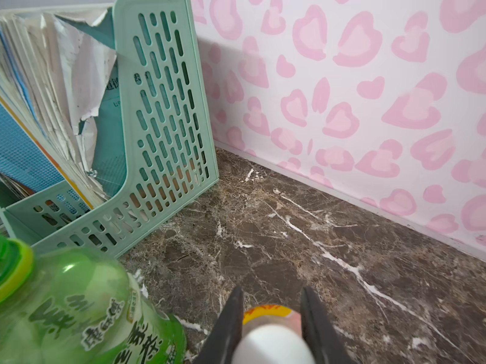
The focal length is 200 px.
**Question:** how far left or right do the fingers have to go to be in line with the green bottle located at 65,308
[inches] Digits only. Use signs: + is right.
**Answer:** -3.9

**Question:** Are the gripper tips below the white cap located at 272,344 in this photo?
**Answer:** no

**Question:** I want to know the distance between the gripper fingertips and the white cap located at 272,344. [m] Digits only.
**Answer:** 0.028

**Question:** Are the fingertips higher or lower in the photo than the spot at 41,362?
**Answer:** higher

